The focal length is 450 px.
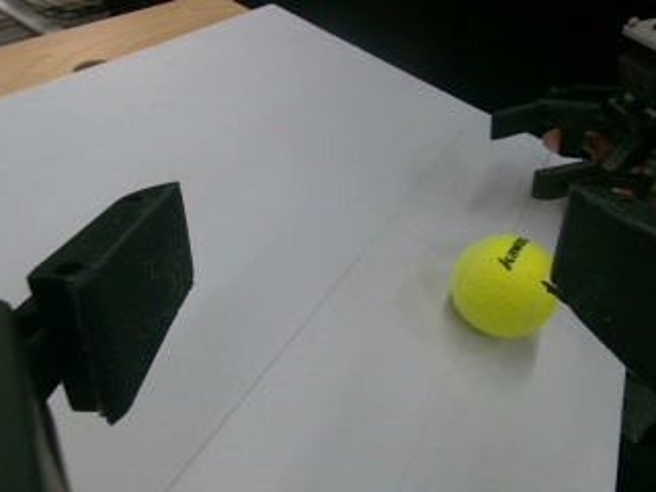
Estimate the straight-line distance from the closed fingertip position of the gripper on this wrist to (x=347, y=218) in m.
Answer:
0.242

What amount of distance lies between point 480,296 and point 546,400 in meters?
0.083

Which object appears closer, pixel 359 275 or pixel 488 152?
pixel 359 275

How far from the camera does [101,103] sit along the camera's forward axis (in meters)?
0.374

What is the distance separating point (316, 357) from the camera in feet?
0.860

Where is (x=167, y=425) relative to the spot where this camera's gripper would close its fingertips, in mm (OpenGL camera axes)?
(-87, -92, -112)

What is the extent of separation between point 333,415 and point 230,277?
0.107 meters

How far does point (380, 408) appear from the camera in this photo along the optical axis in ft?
0.818

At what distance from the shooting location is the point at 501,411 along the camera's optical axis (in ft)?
0.870

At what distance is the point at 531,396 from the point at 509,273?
0.274 ft

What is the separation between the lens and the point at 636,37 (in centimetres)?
30.2

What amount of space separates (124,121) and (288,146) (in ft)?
0.439

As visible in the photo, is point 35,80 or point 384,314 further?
point 35,80

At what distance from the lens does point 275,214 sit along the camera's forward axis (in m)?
0.334

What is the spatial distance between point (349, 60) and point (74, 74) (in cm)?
29.6

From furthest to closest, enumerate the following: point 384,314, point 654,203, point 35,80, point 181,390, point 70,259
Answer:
point 35,80, point 654,203, point 384,314, point 181,390, point 70,259

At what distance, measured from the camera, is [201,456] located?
8.39 inches

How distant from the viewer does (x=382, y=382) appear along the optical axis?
261 mm

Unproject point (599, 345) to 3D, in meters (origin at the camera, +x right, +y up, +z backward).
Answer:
(0.200, -0.073, -0.318)

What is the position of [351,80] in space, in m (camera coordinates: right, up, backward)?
(0.027, 0.187, -0.503)

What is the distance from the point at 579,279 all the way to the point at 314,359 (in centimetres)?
19.0

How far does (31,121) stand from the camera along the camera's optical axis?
34.1 cm

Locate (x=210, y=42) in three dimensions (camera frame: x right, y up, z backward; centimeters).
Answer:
(-12.8, 22.1, -48.6)

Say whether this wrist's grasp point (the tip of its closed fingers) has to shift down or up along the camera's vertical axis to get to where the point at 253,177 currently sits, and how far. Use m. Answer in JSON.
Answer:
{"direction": "up", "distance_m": 0.050}

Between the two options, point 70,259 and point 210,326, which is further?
point 210,326

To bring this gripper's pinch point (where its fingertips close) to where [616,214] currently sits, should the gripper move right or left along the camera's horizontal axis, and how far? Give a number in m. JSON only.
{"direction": "right", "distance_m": 0.046}

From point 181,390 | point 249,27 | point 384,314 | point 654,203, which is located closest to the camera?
point 181,390
